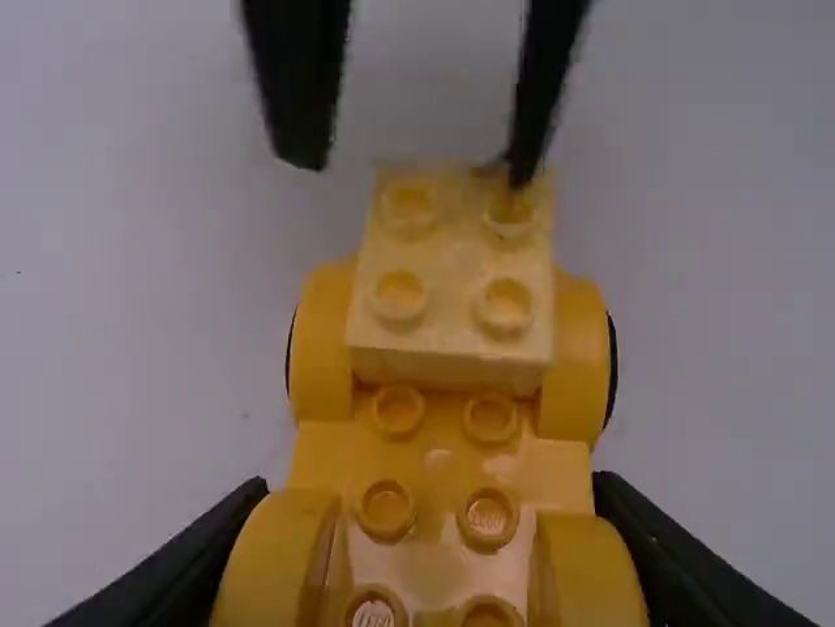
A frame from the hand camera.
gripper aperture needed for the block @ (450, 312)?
roughly 3.3 centimetres
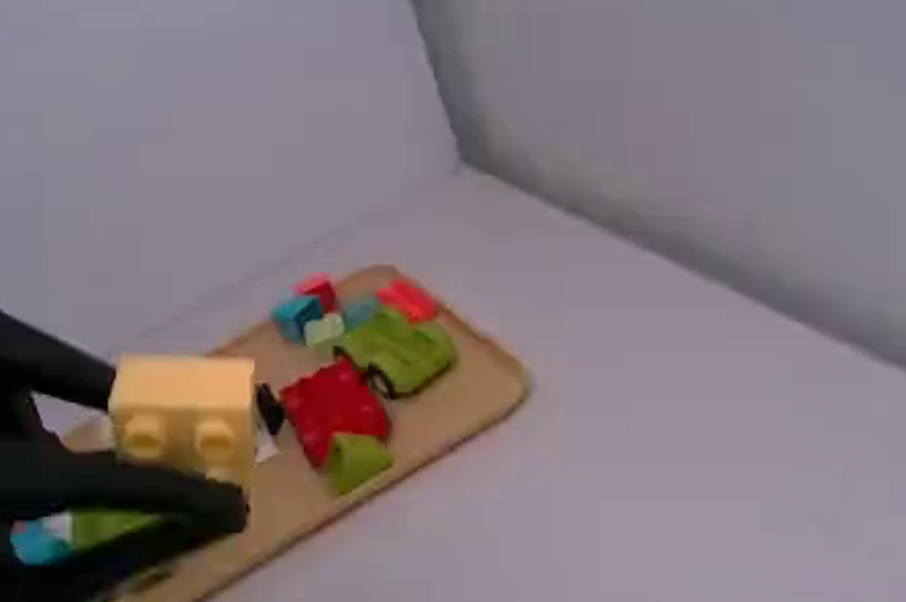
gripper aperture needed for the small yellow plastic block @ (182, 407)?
roughly 3.2 centimetres
